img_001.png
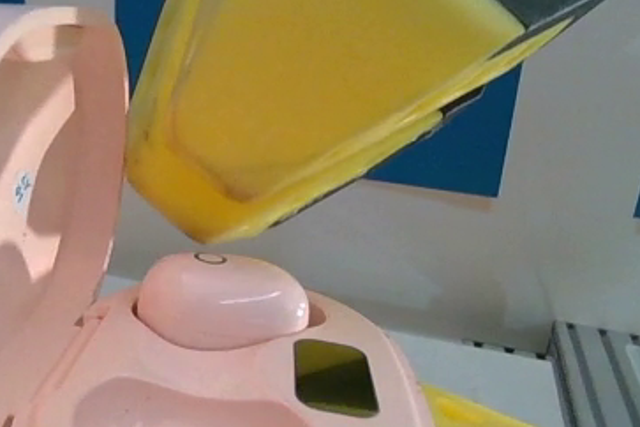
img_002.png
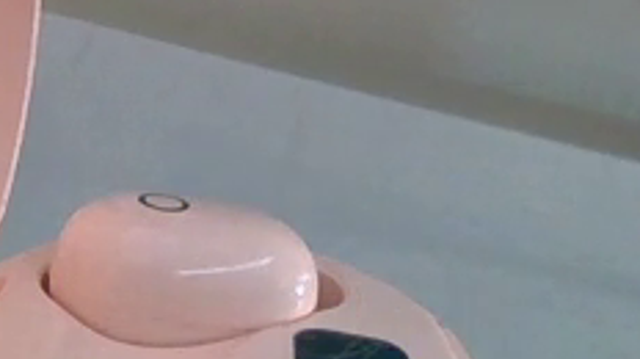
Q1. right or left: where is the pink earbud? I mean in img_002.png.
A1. Left.

